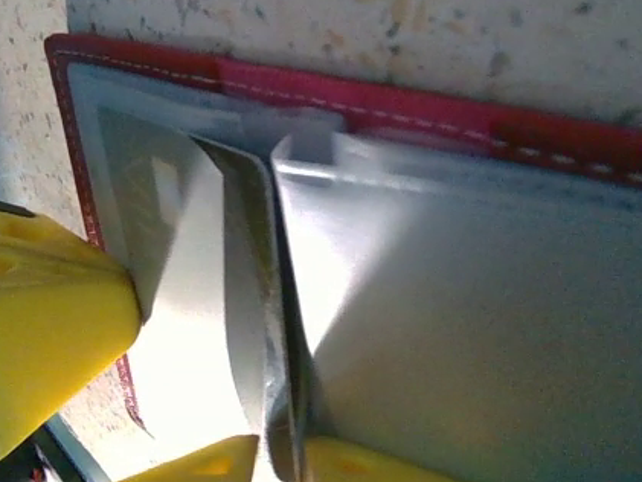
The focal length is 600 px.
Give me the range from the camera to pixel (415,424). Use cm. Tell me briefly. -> The depth is 7.6 cm.
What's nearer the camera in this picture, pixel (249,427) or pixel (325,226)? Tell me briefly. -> Pixel (325,226), by the look of it.
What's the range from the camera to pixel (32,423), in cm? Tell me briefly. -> Its depth is about 10.6 cm.
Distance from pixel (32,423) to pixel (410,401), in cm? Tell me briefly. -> My estimate is 7.2 cm.
